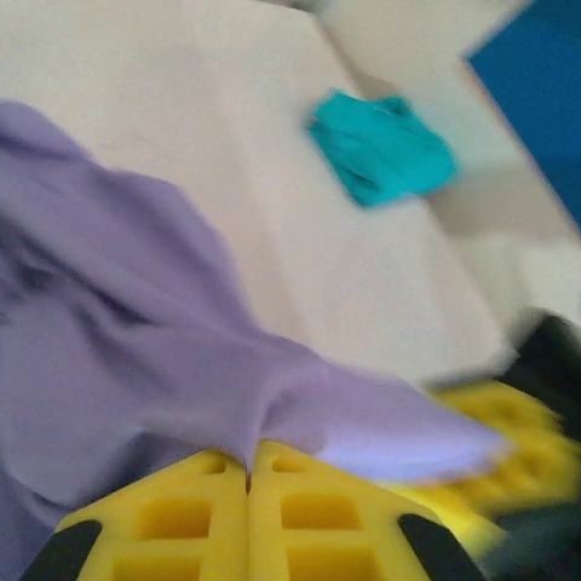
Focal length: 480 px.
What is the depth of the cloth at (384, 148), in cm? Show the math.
Real size ~ 13.8 cm
Edges: (351, 97), (412, 191)
Size in the image = sqrt((412 - 351)**2 + (191 - 97)**2) = 112 px
Depth = focal length * real size / size in the image = 480 * 13.8 / 112 = 59.1 cm
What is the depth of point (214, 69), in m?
0.537
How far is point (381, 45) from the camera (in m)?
0.709
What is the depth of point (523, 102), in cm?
60.2
